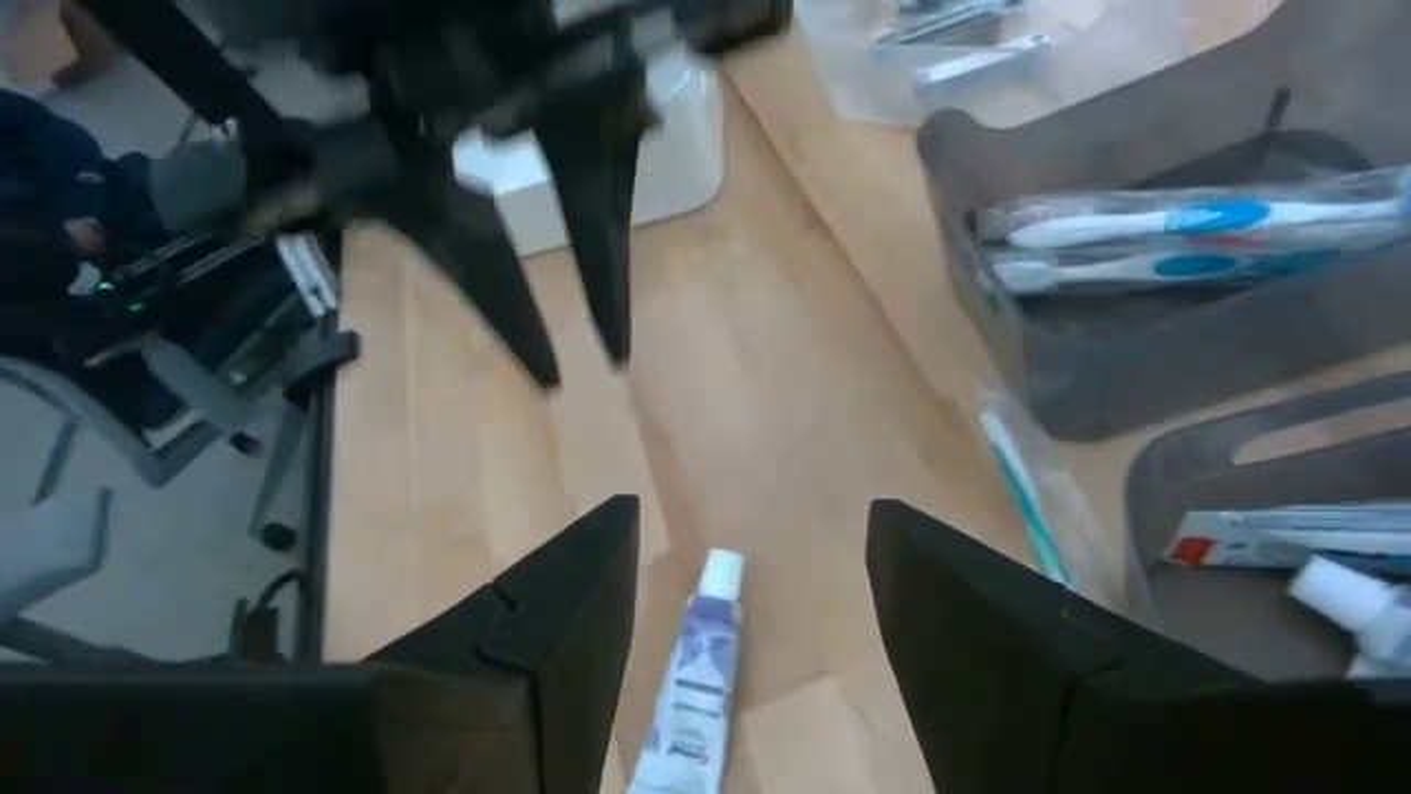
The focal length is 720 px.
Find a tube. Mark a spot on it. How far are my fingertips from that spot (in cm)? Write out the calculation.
Where the fingertips would meet: at (768, 525), depth ≈ 10.9 cm
Tube: at (695, 684), depth ≈ 27.8 cm
Forward = object depth − fingertip depth = 27.8 − 10.9 = 16.9 cm
Right of the fingertips ≈ -1.2 cm
Down from the fingertips ≈ 9.1 cm
Distance = √(forward² + right² + down²) = √(16.9² + (-1.2)² + 9.1²) = 19.2 cm
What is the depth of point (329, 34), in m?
0.18
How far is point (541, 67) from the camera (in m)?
0.19
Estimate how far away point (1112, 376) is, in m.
0.25
